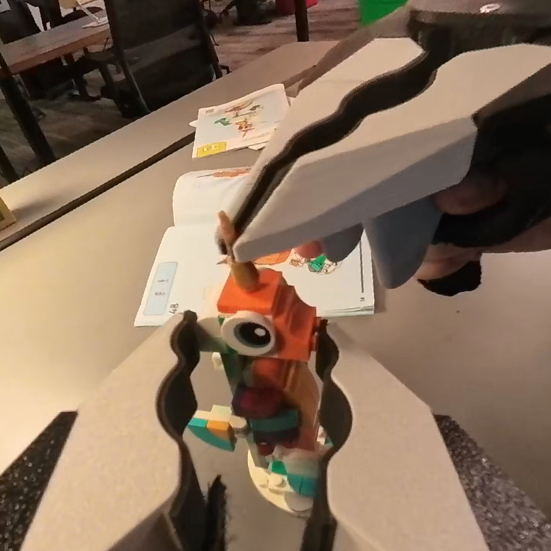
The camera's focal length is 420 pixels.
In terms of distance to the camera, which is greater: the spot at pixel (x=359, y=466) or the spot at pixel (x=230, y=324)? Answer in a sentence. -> Of the spot at pixel (x=359, y=466) and the spot at pixel (x=230, y=324), the one with the larger depth is the spot at pixel (x=230, y=324).
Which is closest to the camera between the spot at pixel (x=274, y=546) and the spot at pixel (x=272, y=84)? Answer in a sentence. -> Of the spot at pixel (x=274, y=546) and the spot at pixel (x=272, y=84), the camera is closer to the spot at pixel (x=274, y=546).
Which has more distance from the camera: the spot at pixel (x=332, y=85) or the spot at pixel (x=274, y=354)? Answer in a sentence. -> Given the spot at pixel (x=274, y=354) and the spot at pixel (x=332, y=85), the farther one from the lens is the spot at pixel (x=332, y=85).
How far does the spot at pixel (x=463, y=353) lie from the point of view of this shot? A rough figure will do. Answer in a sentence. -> Looking through the camera, the spot at pixel (x=463, y=353) is about 24 cm away.
